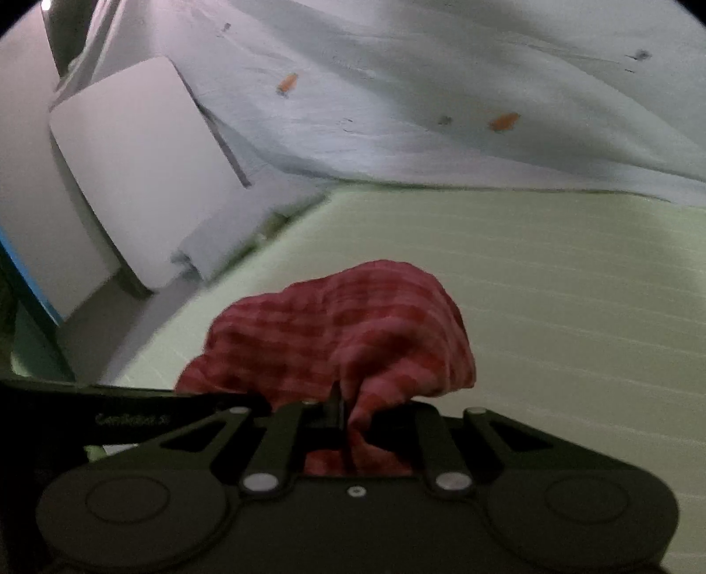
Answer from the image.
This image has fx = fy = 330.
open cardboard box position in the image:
Not found
